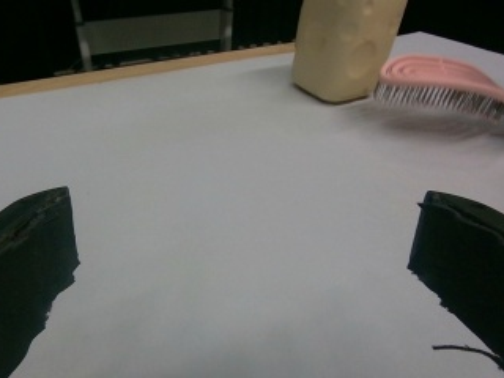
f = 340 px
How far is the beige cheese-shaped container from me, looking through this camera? about 340 millimetres
